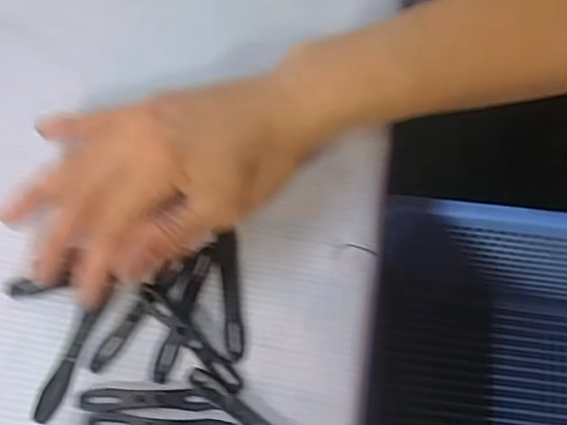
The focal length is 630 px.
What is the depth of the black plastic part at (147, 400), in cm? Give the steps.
Edges: (78, 399), (211, 399)
True span: about 6.1 cm
Apparent span = 211 - 78 = 133 px
Depth = focal length * true span / apparent span = 630 * 6.1 / 133 = 28.9 cm
